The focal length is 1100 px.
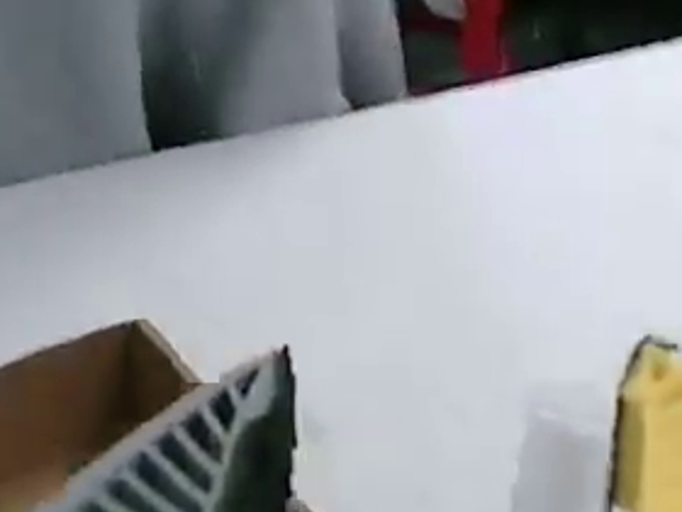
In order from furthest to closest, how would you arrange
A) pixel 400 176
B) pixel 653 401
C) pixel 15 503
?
1. pixel 400 176
2. pixel 15 503
3. pixel 653 401

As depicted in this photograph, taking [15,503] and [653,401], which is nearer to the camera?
[653,401]

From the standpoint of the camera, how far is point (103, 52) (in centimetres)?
61.9

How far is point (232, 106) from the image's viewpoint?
68.2 centimetres

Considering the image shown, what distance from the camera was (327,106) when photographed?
2.307 ft

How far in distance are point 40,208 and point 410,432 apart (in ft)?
0.832

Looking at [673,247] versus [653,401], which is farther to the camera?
[673,247]

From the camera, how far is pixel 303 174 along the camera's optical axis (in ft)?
2.139

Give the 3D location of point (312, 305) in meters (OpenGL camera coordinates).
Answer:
(-0.014, -0.025, -0.563)

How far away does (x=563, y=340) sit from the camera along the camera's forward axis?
0.551 metres

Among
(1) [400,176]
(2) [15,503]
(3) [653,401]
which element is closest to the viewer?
(3) [653,401]

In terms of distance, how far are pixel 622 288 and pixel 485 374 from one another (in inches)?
4.11

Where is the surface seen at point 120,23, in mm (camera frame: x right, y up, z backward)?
(-124, 130, -612)

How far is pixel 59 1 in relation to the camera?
0.582m

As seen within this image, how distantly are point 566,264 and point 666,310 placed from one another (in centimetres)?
5.8

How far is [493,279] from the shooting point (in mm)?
586

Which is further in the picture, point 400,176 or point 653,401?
point 400,176

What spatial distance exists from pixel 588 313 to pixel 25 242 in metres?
0.297

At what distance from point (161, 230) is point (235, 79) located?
11.7cm

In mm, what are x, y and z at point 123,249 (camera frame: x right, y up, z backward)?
(-116, 4, -593)

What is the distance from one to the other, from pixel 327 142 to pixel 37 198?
175 mm

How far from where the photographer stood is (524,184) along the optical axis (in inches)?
25.78

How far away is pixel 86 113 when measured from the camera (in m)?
0.637
